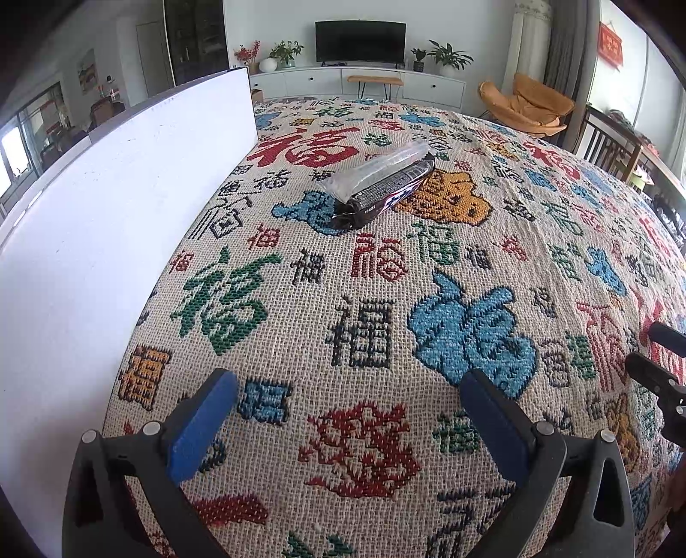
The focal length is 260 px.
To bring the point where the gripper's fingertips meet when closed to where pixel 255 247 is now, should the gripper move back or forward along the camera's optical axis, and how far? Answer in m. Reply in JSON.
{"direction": "forward", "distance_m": 0.030}

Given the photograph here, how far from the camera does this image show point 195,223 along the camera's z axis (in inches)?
7.05

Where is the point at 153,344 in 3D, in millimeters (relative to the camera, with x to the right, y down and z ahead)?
(-110, 28, 119)

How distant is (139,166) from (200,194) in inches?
2.91

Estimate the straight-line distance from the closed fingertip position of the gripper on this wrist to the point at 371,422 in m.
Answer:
0.036

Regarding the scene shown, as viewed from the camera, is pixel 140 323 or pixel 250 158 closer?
pixel 140 323

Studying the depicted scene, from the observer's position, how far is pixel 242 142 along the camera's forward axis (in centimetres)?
23.0

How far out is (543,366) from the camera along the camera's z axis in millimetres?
111

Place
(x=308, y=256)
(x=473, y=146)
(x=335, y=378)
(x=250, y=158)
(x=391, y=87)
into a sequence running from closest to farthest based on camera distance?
(x=335, y=378)
(x=308, y=256)
(x=250, y=158)
(x=473, y=146)
(x=391, y=87)

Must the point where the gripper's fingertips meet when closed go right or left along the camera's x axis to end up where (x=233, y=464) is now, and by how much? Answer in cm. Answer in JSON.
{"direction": "left", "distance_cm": 4.8}

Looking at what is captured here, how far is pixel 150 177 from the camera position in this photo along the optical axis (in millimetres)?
119

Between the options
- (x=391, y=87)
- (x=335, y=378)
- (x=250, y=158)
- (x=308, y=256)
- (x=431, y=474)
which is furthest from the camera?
(x=391, y=87)

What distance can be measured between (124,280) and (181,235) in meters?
0.064

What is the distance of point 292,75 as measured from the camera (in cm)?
191.1

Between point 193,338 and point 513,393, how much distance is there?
0.166 m

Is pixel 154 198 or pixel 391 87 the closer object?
pixel 154 198

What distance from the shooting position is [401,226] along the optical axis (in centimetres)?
17.3

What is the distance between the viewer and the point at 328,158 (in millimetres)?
233

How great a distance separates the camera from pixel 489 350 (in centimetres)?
11.9

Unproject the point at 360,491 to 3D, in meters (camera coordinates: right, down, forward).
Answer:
(0.005, 0.077, 0.084)

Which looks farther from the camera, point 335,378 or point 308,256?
point 308,256

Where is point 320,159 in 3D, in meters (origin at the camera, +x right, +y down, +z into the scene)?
(-0.026, -0.132, 0.232)

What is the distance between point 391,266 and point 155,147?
170 mm

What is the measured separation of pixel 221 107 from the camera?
0.568ft

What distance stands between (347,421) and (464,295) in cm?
9.2

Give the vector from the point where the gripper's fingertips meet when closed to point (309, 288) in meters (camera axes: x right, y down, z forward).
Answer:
(-0.020, -0.038, 0.011)

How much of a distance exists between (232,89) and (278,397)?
266 millimetres
